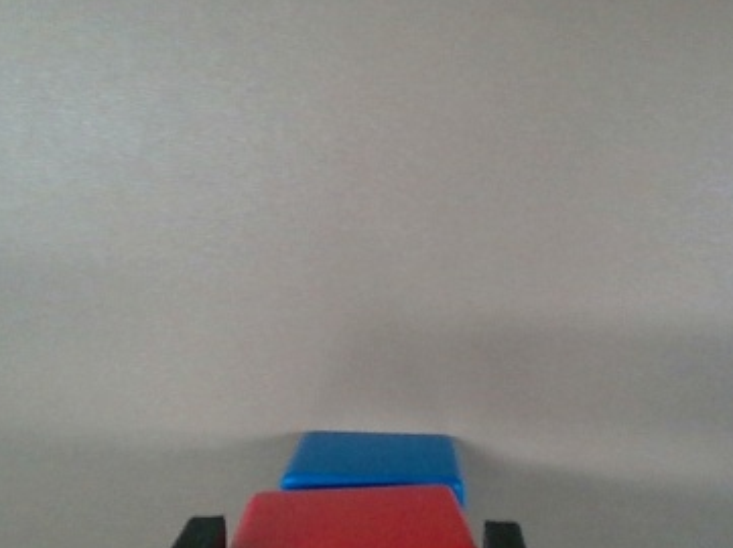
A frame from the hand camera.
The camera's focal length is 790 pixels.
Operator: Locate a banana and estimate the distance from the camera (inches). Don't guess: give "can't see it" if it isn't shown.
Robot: can't see it
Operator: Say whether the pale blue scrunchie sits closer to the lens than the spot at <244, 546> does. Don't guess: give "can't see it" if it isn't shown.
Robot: can't see it
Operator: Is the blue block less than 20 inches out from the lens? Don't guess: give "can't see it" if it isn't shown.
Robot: Yes.
